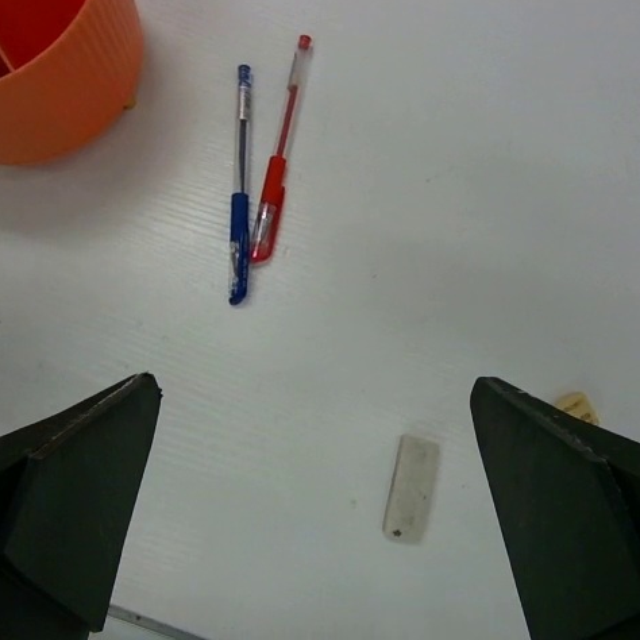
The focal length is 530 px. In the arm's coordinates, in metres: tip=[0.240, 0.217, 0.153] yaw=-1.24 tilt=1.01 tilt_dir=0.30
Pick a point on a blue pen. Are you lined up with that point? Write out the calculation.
Blue pen: at (239, 234)
Going straight down, the gripper lands at: (302, 391)
Offset right in the image ≈ -0.036 m
Offset up in the image ≈ 0.090 m
Image right, in the arm's axes = (cos(yaw), sin(yaw)) = (cos(-1.24), sin(-1.24)) = (0.325, -0.946)
Image up, in the arm's axes = (-sin(yaw), cos(yaw)) = (0.946, 0.325)
Move = offset right × image right + offset up × image up = -0.036 × (0.325, -0.946) + 0.090 × (0.946, 0.325) = (0.073, 0.063) m
Target = tip + move = (0.240, 0.217) + (0.073, 0.063) = (0.313, 0.280) m
Length of the move = √(0.073² + 0.063²) = 0.096 m
Lined up (within 0.02 m)? 0.096 ≥ 0.02, so no
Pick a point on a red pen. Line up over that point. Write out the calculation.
Red pen: at (269, 214)
Going straight down, the gripper lands at: (302, 391)
Offset right in the image ≈ -0.019 m
Offset up in the image ≈ 0.103 m
Image right, in the arm's axes = (cos(yaw), sin(yaw)) = (cos(-1.24), sin(-1.24)) = (0.325, -0.946)
Image up, in the arm's axes = (-sin(yaw), cos(yaw)) = (0.946, 0.325)
Move = offset right × image right + offset up × image up = -0.019 × (0.325, -0.946) + 0.103 × (0.946, 0.325) = (0.091, 0.051) m
Target = tip + move = (0.240, 0.217) + (0.091, 0.051) = (0.331, 0.268) m
Length of the move = √(0.091² + 0.051²) = 0.104 m
Lined up before moving (within 0.02 m)? 0.104 ≥ 0.02, so no
